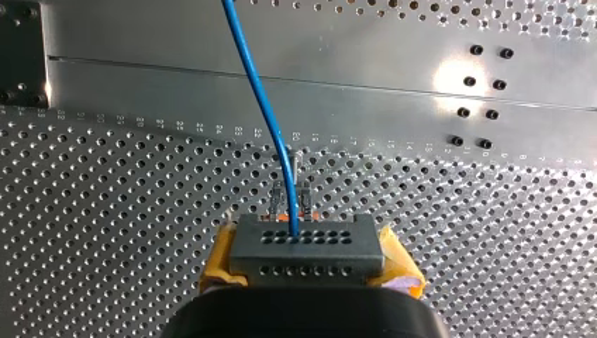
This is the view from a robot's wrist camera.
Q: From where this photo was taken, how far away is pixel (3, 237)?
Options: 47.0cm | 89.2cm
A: 47.0cm
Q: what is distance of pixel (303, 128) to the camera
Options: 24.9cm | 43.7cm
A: 43.7cm
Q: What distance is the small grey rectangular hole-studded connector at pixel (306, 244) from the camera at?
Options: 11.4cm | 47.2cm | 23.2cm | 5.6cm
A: 11.4cm
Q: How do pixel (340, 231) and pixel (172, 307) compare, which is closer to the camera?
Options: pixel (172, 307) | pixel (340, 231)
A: pixel (340, 231)
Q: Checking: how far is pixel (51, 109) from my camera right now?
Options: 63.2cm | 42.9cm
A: 42.9cm
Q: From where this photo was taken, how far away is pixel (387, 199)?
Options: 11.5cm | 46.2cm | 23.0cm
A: 46.2cm
